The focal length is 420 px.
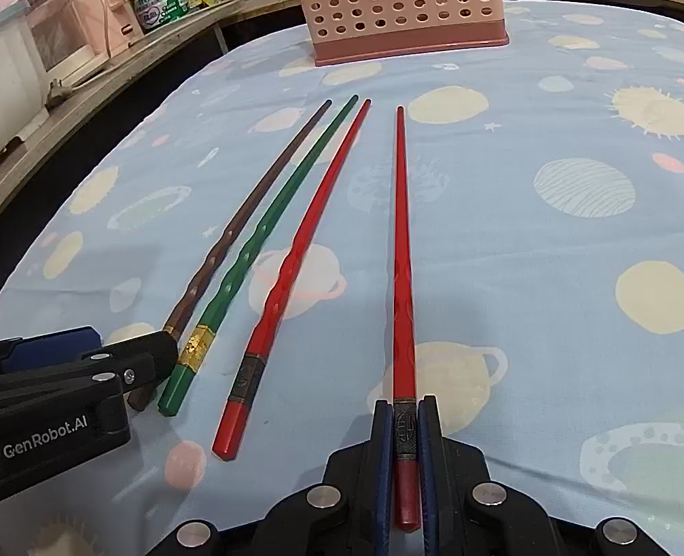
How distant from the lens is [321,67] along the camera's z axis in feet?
1.205

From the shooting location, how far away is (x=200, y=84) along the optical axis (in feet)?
1.511

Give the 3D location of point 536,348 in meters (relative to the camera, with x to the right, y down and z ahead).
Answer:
(0.063, 0.023, 0.126)

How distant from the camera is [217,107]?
37.3 cm

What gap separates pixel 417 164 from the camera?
21.1 centimetres

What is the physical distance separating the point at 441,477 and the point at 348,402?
5.9 cm

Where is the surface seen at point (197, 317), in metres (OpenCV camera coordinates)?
(-0.066, 0.017, 0.183)

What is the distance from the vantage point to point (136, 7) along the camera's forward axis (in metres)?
0.722

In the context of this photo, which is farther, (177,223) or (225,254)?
(177,223)

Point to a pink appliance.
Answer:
[92, 11]

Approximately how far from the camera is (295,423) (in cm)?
13.4

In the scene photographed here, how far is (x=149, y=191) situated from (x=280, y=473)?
24.5cm

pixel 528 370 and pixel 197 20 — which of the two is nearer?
pixel 528 370

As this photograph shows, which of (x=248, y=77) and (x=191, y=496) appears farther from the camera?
(x=248, y=77)

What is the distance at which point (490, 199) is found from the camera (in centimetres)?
18.0

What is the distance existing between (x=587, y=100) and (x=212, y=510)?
0.294 meters

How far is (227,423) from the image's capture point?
0.137 metres

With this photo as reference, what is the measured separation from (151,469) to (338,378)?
0.082 meters
